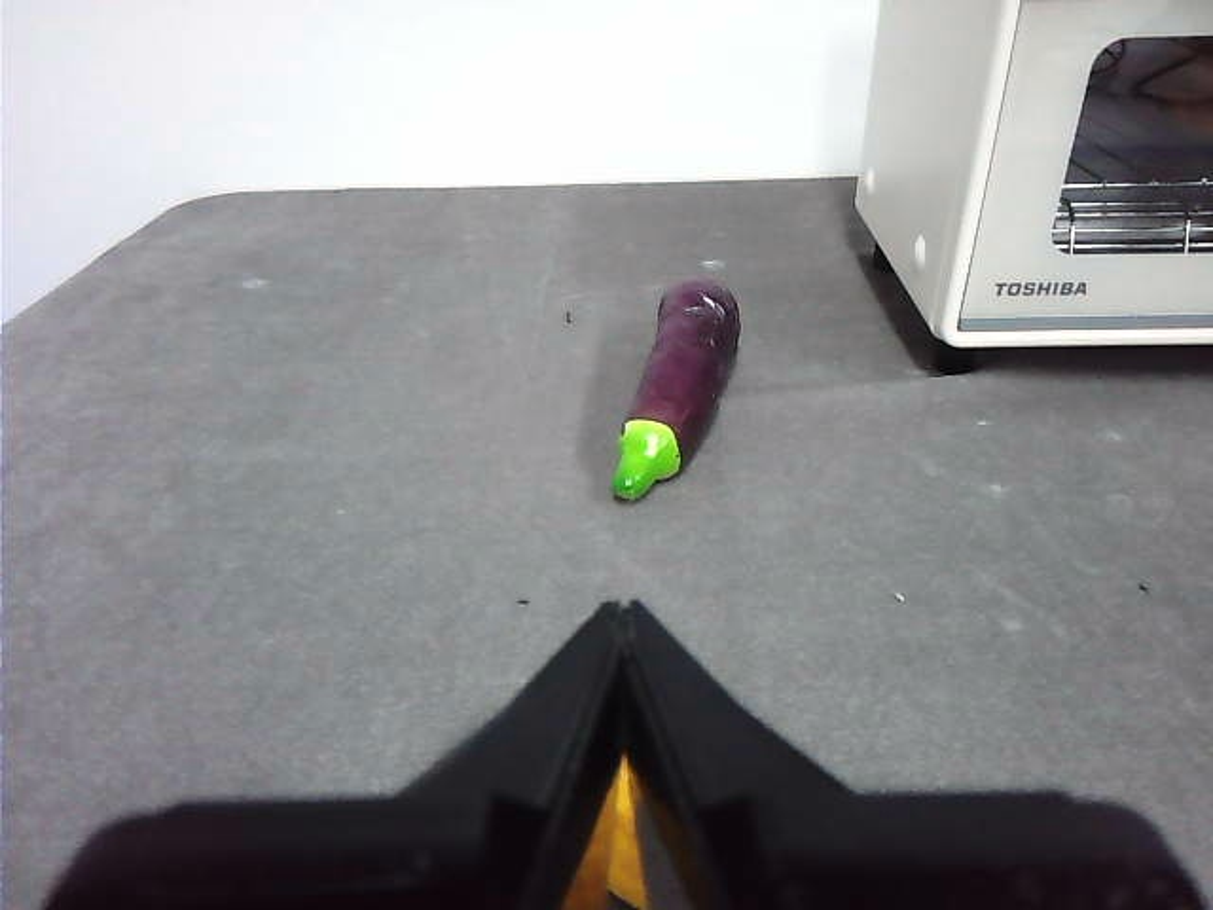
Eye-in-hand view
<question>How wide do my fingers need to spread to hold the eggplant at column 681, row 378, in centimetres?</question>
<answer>3.8 cm</answer>
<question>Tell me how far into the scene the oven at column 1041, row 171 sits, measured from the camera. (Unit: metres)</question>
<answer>0.364 m</answer>
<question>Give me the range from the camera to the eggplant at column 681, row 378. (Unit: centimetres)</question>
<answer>38.5 cm</answer>
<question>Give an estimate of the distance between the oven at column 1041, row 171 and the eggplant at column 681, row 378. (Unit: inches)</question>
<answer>6.8 in</answer>
